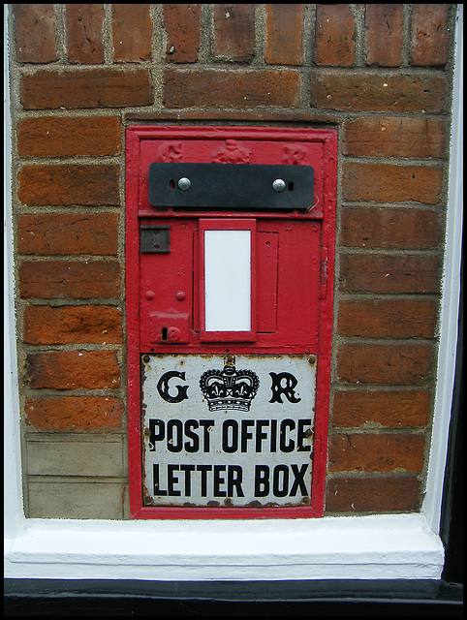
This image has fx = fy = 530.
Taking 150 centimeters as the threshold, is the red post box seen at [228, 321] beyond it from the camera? no
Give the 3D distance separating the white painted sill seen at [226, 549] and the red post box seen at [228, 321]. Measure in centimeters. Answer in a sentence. The Euclidean distance from the white painted sill seen at [226, 549] to the red post box seen at [228, 321] measures 38.4 centimeters.
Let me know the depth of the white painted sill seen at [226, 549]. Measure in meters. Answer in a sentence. Measured from the camera, the white painted sill seen at [226, 549] is 0.885 meters away.
